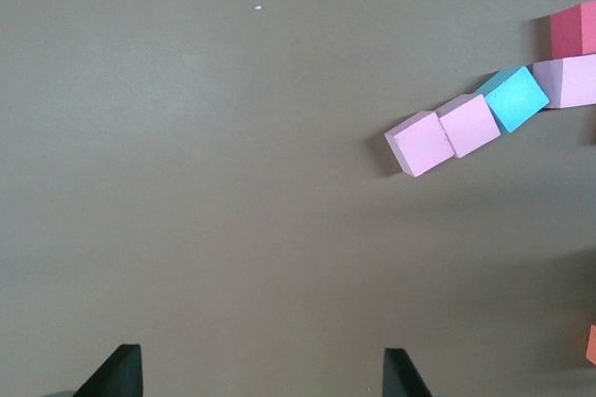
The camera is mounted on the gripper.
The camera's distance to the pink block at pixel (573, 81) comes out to 509 millimetres.
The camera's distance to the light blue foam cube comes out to 517 millimetres.
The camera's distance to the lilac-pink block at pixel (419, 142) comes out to 530 millimetres.
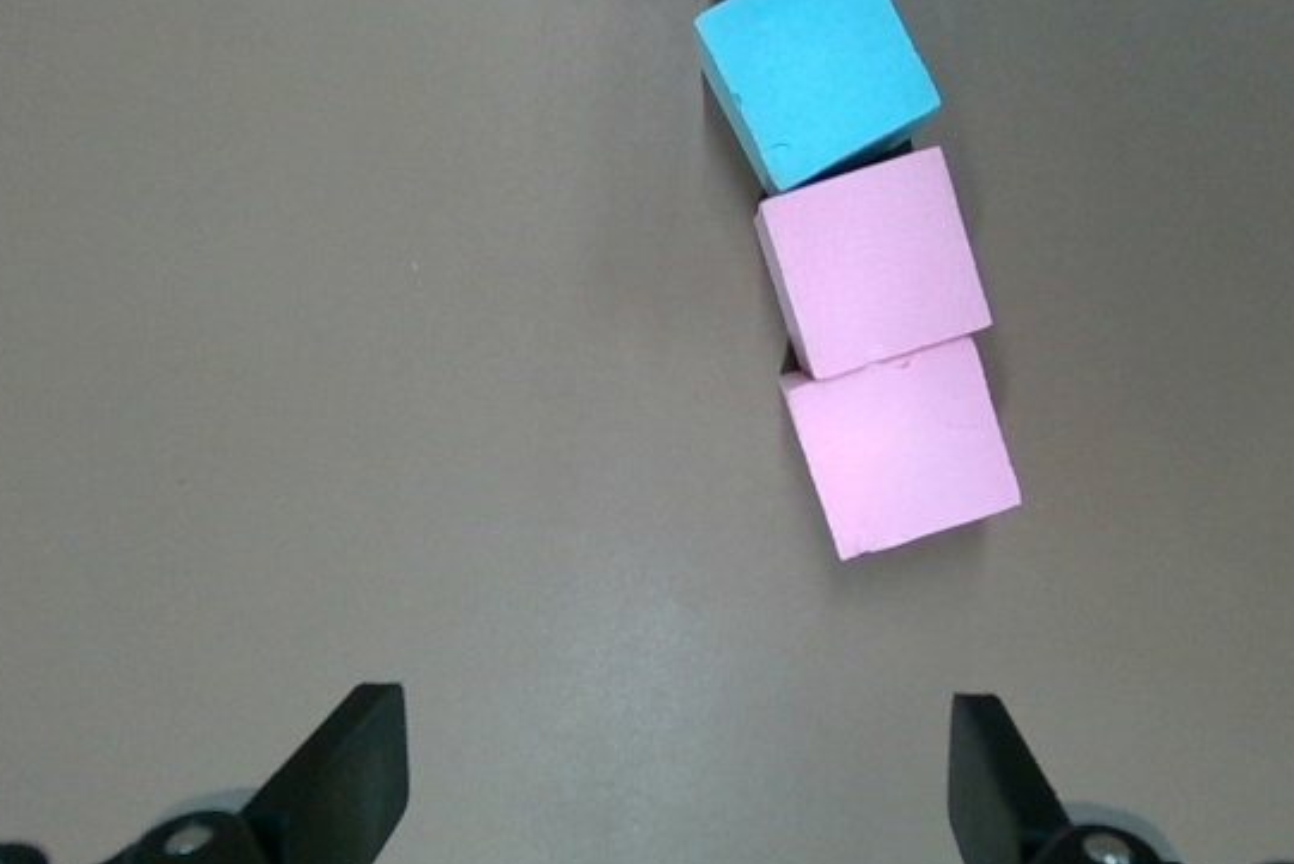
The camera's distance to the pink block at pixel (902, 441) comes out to 303 millimetres.
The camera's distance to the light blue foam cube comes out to 293 millimetres.
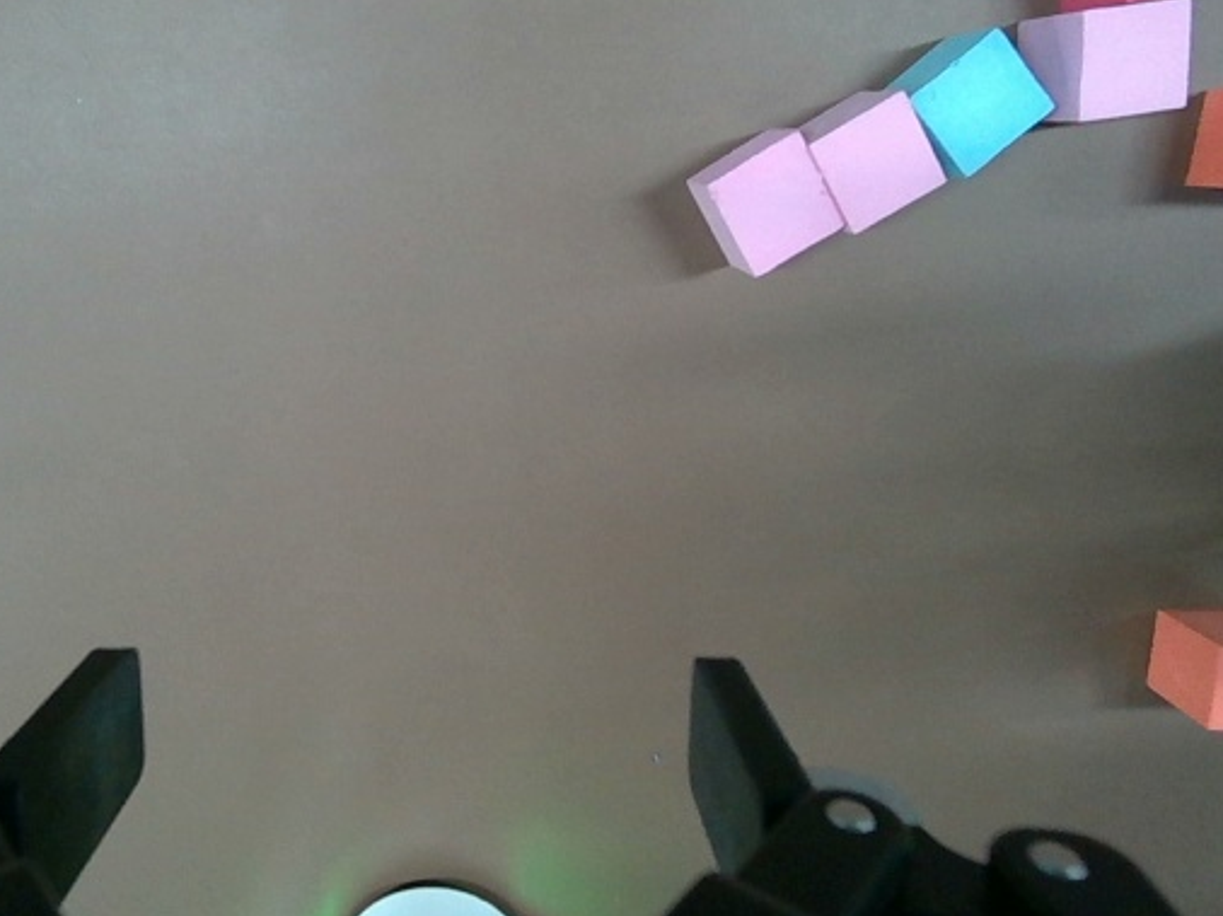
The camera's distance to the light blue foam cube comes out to 527 millimetres.
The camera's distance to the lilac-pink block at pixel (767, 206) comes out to 539 millimetres.
